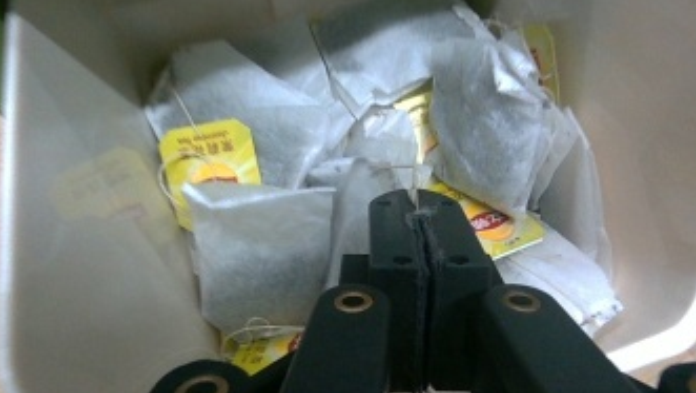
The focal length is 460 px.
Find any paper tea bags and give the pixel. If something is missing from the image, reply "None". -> column 261, row 257
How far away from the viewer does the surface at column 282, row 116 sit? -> 142 millimetres
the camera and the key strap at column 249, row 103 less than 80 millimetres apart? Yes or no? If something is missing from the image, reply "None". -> None
